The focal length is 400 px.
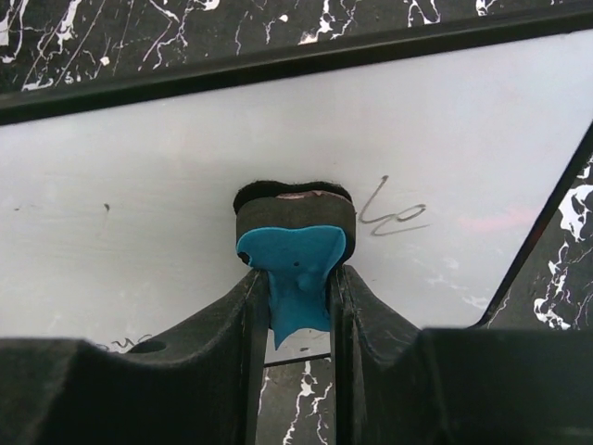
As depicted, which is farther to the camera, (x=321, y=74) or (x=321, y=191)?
(x=321, y=191)

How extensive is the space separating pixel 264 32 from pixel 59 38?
0.495ft

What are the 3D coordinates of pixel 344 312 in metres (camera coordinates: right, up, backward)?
(0.012, -0.022, -0.097)

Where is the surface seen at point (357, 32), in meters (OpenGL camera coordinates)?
(0.045, 0.140, -0.296)

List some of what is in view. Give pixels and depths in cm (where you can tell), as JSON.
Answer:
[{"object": "blue eraser", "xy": [294, 269], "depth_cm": 13.2}, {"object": "scribble", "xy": [389, 218]}]

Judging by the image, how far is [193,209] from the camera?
13.8 centimetres

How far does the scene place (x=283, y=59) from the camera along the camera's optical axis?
0.102 meters

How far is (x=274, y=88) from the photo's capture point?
0.106 meters

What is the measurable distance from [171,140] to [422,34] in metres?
0.072

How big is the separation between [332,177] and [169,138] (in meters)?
0.050

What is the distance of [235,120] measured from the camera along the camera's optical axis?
112 mm

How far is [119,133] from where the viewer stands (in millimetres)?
112

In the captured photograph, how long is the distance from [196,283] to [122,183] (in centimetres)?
5.8

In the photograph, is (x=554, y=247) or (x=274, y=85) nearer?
(x=274, y=85)

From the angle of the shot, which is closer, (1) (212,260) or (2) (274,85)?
(2) (274,85)

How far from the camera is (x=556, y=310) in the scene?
274mm

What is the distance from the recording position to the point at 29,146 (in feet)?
0.368

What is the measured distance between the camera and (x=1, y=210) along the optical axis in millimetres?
129
